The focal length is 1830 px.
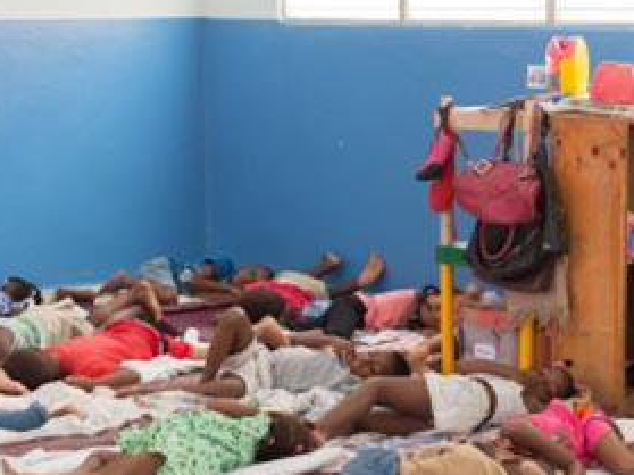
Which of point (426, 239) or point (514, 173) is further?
point (426, 239)

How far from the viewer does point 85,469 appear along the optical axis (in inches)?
214

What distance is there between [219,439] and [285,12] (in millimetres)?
4290

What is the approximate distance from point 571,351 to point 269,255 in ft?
10.6

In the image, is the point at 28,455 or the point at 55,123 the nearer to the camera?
the point at 28,455

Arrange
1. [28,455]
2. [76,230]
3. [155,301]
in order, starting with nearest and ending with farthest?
[28,455] → [155,301] → [76,230]

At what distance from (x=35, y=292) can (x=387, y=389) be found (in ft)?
9.63

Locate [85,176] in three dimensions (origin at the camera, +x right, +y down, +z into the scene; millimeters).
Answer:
(-1211, -321, 9527)

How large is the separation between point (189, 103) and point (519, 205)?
12.3ft

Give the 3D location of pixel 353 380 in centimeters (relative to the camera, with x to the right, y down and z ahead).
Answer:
(14, 55, 695)

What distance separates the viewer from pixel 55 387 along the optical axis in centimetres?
671

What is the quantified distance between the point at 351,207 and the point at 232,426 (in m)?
3.55

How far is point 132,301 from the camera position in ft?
26.5

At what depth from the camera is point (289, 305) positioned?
8.35 metres

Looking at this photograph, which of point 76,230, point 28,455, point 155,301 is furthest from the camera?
point 76,230

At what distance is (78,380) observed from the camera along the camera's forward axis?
270 inches

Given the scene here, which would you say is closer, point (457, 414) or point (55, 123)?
point (457, 414)

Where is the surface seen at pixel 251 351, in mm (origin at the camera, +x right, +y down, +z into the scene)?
(-252, 435, 6982)

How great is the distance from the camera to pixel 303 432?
5.84 m

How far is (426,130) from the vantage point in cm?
874

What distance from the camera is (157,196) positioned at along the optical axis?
9.83 m

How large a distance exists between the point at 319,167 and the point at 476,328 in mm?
2389

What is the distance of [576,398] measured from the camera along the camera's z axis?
641 cm
